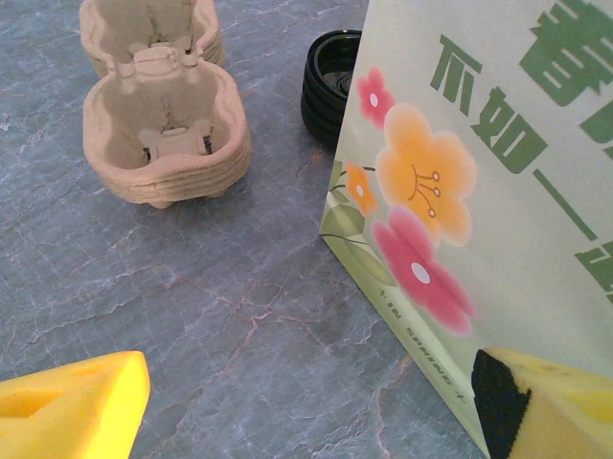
**Question:** closer one? point <532, 402> / point <289, 407>
Tell me briefly.
**Answer:** Looks like point <532, 402>.

**Question:** Distance from camera to point <182, 60>: does it exceed 20 cm?
**Answer:** yes

**Question:** Quick one: depth of point <308, 420>? (in centimetres) Round it. Tell me briefly.
**Answer:** It's about 23 cm away.

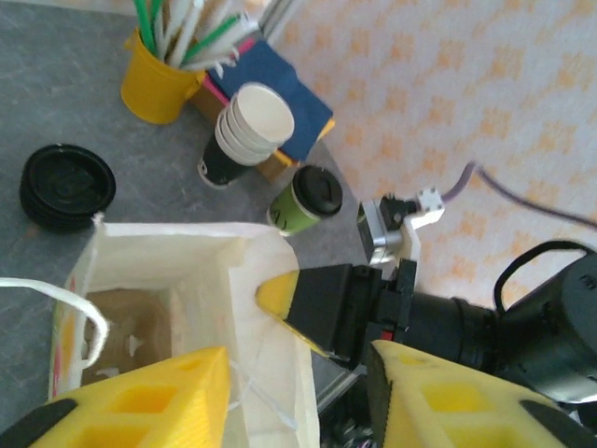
**Question:** closer one? point <506, 142> / point <435, 172>
Tell me briefly.
**Answer:** Looks like point <506, 142>.

**Question:** Distance from camera to point <115, 263>: does it exceed 10 cm?
**Answer:** yes

**Question:** Quick one: depth of point <368, 231>? (in centimetres) Round it. Tell me briefly.
**Answer:** It's about 27 cm away.

